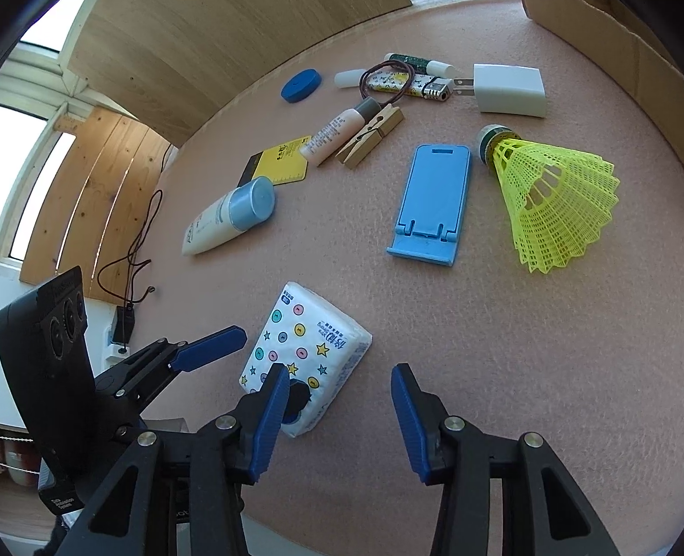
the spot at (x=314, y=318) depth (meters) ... 0.144
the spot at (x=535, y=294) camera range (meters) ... 0.105
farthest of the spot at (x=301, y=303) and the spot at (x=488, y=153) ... spot at (x=301, y=303)
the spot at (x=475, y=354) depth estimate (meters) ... 0.115
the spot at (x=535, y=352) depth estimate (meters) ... 0.099
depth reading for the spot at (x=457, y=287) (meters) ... 0.128
